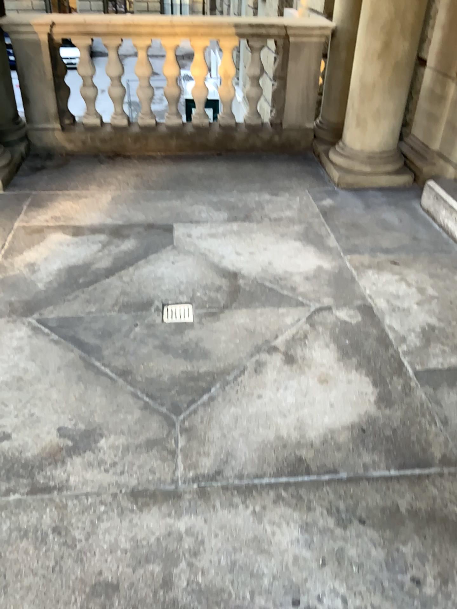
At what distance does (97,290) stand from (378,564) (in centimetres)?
179

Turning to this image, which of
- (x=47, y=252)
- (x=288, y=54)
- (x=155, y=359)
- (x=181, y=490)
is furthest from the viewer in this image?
(x=288, y=54)

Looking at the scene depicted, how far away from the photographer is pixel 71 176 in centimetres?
391

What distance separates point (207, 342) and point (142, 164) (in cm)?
238

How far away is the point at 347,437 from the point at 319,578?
531mm

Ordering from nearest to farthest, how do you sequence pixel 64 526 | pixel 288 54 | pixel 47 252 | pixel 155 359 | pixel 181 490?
1. pixel 64 526
2. pixel 181 490
3. pixel 155 359
4. pixel 47 252
5. pixel 288 54

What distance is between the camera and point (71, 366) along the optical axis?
2.14 m

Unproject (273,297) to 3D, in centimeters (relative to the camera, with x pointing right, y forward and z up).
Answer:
(24, 260, 0)

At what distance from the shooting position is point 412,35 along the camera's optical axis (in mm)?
3377

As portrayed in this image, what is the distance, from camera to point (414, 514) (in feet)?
5.26

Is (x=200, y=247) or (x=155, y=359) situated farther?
(x=200, y=247)

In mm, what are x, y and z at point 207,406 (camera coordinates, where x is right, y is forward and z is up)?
(-80, 1974, -425)

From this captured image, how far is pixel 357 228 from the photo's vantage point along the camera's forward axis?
3293 millimetres

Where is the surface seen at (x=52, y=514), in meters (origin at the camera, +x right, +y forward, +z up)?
(-0.54, 1.57, -0.67)

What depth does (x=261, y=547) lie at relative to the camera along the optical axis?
4.91 ft

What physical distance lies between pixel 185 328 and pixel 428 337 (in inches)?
44.4

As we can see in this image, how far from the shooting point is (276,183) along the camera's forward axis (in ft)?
12.7

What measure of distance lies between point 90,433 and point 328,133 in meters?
3.34

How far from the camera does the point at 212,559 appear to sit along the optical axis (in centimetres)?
147

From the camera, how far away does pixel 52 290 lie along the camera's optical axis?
103 inches

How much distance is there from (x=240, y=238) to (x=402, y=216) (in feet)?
3.92

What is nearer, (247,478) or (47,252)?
(247,478)
